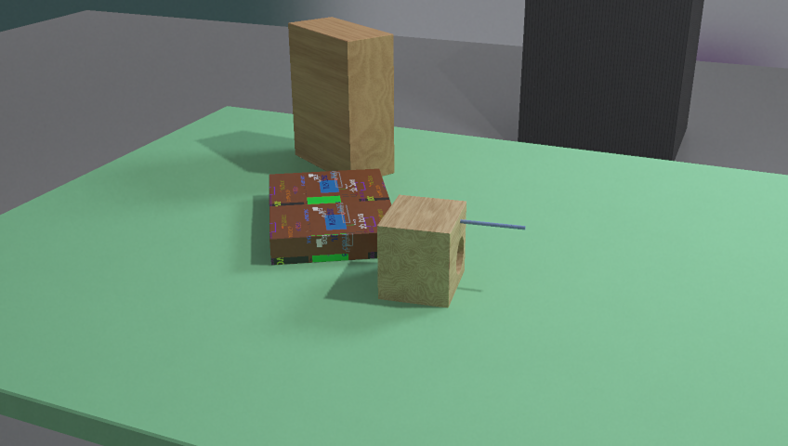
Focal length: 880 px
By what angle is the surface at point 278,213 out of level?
0°
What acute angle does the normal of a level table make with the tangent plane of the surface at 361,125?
0°
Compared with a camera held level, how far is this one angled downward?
24°
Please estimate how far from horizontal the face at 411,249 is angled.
90°
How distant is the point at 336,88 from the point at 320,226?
261 millimetres
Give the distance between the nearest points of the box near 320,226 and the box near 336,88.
31 millimetres
